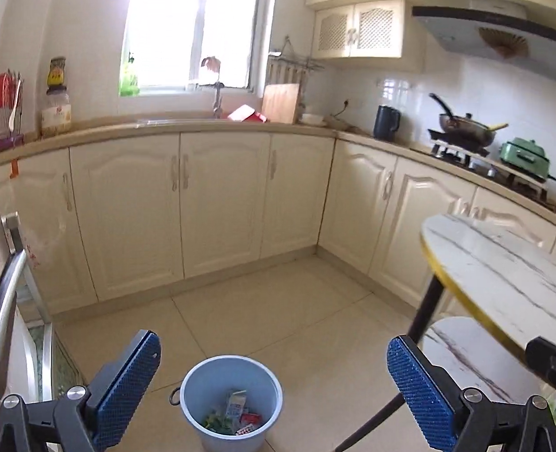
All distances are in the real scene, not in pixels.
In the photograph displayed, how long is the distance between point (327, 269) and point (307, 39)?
176.1cm

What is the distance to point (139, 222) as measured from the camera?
111.0 cm

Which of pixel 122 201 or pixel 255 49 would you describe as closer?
pixel 122 201

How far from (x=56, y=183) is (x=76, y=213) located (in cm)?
15.5

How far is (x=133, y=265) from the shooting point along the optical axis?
1.133 metres

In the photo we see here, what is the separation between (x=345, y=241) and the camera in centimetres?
142.1

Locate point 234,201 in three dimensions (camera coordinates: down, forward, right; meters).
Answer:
(-0.120, 1.359, -0.211)

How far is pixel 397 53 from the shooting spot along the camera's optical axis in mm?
1349

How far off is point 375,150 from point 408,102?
750 mm

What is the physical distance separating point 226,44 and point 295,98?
829mm

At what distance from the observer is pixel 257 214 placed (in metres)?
1.460

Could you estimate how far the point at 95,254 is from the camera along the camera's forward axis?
1024mm

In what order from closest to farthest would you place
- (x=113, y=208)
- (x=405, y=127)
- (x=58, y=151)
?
(x=58, y=151)
(x=113, y=208)
(x=405, y=127)

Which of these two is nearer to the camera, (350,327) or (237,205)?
(350,327)

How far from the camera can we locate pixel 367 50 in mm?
1505

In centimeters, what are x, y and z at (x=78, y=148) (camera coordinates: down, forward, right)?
(-32.1, 84.5, -75.4)

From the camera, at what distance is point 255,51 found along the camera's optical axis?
1.716 m

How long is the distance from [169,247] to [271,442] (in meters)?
0.951

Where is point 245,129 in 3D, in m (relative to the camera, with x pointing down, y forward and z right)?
(-0.453, 1.249, -0.148)

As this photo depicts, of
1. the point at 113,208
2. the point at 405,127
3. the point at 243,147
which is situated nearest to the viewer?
the point at 113,208

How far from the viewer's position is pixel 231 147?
1248mm

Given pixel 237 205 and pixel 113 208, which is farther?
pixel 237 205

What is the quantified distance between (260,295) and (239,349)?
31.3 cm
